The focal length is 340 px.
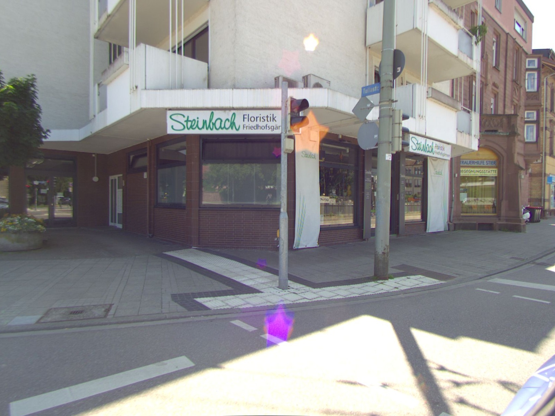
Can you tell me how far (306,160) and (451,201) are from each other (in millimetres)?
10040

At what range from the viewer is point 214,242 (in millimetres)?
9514

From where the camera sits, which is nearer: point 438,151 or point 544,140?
point 438,151

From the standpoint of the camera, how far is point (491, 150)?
1728 centimetres

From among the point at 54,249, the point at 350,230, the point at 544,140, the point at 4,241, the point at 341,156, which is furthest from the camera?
the point at 544,140

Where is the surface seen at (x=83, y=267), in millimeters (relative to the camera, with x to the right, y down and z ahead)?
(-3968, 1173, 6921)

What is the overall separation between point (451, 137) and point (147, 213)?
34.7 ft

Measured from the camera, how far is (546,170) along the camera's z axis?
29.6 metres

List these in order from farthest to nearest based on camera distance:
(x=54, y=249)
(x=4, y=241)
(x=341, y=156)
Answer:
1. (x=341, y=156)
2. (x=54, y=249)
3. (x=4, y=241)

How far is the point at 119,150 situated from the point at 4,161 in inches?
206

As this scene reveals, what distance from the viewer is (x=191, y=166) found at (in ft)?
31.2

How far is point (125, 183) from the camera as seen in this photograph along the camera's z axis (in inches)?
531

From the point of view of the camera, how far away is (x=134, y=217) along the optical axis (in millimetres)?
12954

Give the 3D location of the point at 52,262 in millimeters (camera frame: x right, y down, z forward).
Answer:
(-4803, 1124, 7219)

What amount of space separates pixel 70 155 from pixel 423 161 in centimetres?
1506

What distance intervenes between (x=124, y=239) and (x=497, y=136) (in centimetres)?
1727

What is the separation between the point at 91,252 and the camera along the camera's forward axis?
8501mm

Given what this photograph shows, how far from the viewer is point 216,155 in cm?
1037

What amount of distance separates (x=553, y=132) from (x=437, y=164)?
76.0 ft

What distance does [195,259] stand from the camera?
310 inches

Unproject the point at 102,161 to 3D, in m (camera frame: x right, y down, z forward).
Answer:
(-7.85, -2.01, 15.14)

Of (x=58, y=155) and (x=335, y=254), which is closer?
(x=335, y=254)

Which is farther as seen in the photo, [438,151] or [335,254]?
[438,151]
